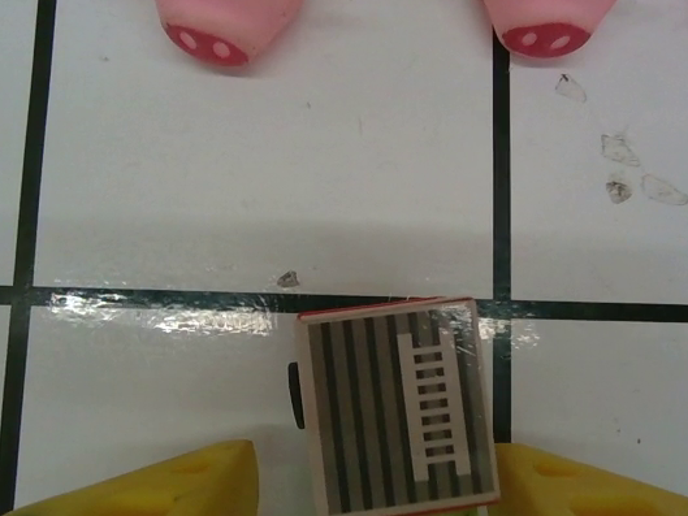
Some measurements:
(1) The blocky toy at (x=396, y=413) nearer to the lens than the point at (x=174, y=27)? Answer yes or no.
Solution: Yes
(2) How far back from the lens is the point at (x=277, y=233) in inches? Roughly is fine.
Solution: 4
(3) From the camera, how far is the point at (x=540, y=173) in inches? Roughly is fine.
Solution: 4
